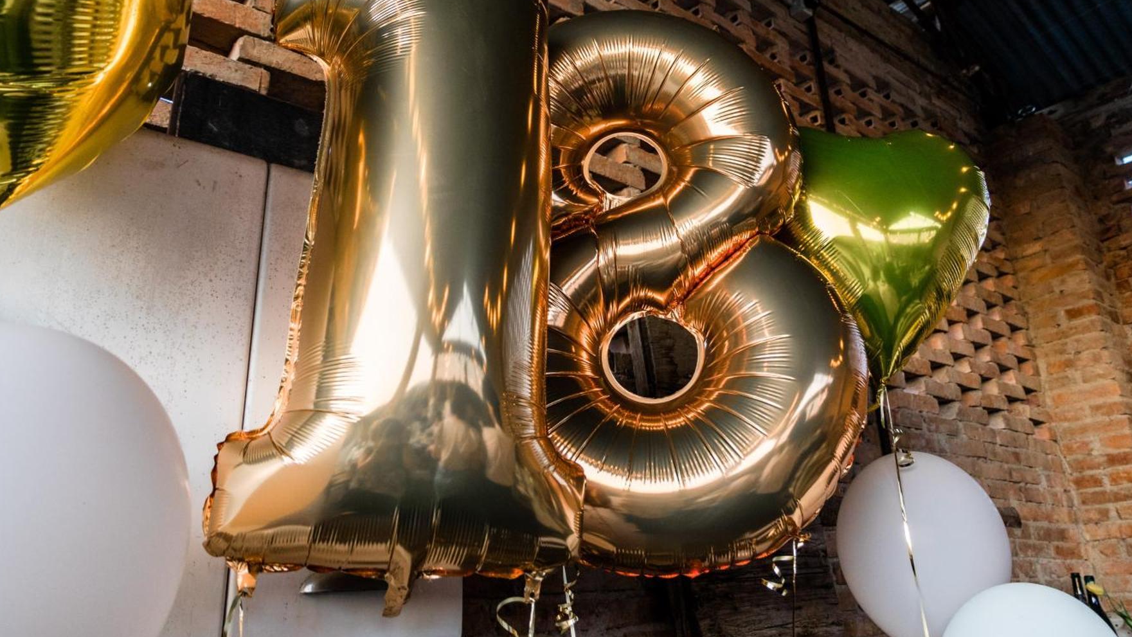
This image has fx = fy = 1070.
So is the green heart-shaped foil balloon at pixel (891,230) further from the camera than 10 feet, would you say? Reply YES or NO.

NO

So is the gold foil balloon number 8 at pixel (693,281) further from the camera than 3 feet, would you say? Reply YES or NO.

YES

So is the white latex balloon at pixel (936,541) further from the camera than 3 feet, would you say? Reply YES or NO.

YES

